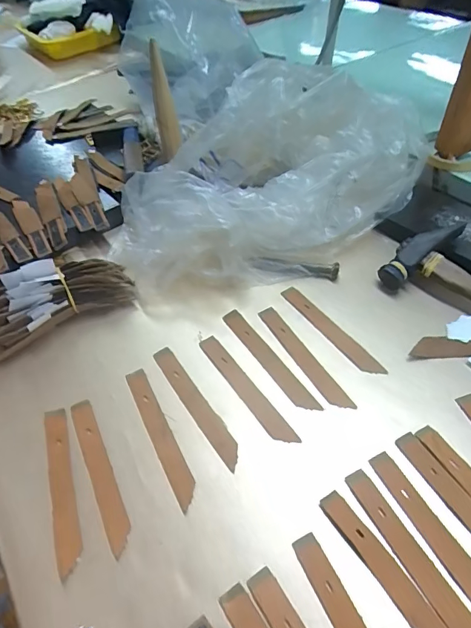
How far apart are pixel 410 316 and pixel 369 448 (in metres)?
0.143

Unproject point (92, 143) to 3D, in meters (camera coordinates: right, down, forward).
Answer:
(-0.204, -0.245, 0.589)

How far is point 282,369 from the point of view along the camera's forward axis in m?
0.364

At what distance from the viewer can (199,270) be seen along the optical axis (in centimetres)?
43.1

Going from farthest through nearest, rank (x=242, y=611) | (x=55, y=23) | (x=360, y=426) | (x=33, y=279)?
(x=55, y=23)
(x=33, y=279)
(x=360, y=426)
(x=242, y=611)

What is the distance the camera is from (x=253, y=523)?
0.927 feet

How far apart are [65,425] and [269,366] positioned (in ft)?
0.584

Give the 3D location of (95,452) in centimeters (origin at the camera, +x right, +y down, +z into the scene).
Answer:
(-11.0, 10.9, 32.4)

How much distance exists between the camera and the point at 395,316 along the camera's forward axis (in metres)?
0.393

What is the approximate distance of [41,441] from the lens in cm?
31.2

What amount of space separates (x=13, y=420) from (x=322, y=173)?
1.175 feet

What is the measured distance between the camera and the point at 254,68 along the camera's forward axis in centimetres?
47.3

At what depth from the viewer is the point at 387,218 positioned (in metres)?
0.448

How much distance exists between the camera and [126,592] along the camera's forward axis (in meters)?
0.261

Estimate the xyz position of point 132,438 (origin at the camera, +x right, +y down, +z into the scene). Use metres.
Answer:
(-0.082, 0.100, 0.330)

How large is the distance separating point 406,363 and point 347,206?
173mm

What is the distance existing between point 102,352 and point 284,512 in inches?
8.50

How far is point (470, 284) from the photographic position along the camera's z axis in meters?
0.386

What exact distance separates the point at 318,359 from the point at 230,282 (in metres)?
0.124

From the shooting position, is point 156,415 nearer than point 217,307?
Yes

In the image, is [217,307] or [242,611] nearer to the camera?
[242,611]

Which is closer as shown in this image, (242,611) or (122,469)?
(242,611)

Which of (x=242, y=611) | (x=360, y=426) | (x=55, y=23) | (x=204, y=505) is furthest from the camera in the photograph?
(x=55, y=23)
